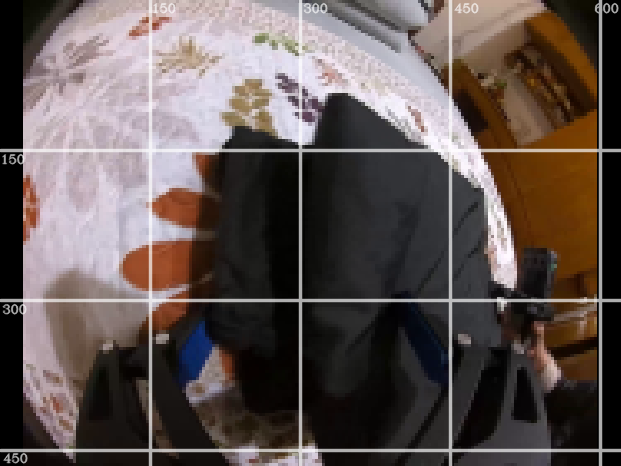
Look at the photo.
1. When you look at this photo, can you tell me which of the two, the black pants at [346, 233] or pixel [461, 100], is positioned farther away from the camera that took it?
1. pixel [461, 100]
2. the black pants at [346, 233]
1. pixel [461, 100]
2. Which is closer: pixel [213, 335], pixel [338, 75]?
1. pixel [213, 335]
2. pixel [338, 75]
1. pixel [213, 335]
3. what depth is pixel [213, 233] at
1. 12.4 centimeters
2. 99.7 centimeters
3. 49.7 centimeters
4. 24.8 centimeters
1. 12.4 centimeters
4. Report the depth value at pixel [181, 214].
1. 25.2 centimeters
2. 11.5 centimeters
2. 11.5 centimeters
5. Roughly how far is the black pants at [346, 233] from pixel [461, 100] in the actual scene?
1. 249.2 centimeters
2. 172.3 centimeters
1. 249.2 centimeters
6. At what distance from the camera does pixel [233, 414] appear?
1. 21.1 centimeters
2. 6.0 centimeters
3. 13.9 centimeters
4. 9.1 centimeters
4. 9.1 centimeters
